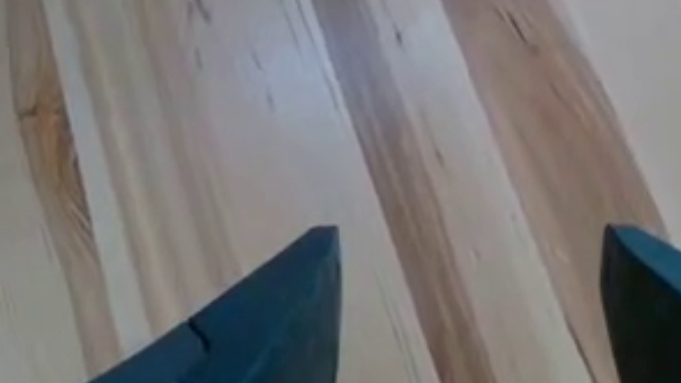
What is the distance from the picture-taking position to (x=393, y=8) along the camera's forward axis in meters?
0.264

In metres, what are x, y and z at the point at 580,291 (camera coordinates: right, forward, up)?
(0.077, 0.239, -0.032)

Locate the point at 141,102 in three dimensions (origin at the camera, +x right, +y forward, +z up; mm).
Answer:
(-65, 255, 30)

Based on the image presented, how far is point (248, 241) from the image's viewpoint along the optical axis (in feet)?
0.800

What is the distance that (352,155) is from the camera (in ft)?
0.823

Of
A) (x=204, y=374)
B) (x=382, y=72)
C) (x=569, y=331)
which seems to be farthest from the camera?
(x=382, y=72)

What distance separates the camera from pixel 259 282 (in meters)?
0.089

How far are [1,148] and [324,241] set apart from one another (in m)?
0.184

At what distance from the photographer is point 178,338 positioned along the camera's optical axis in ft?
0.248

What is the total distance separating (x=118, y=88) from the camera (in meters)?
0.257

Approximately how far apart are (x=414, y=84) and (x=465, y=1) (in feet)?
0.125

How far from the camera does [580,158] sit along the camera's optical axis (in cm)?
25.0

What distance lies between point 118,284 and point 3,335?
0.035m

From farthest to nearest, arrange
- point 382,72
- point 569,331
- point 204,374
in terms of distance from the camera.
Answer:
point 382,72, point 569,331, point 204,374

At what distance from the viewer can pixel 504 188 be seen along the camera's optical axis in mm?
248

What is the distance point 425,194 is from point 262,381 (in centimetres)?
18.1

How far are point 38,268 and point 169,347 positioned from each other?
0.607 ft

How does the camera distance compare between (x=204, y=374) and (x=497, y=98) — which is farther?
(x=497, y=98)

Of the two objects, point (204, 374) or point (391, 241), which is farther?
point (391, 241)

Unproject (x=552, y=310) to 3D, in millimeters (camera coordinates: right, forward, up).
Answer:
(68, 238, -38)

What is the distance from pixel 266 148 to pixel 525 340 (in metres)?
0.103

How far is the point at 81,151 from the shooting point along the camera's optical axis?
0.824 feet
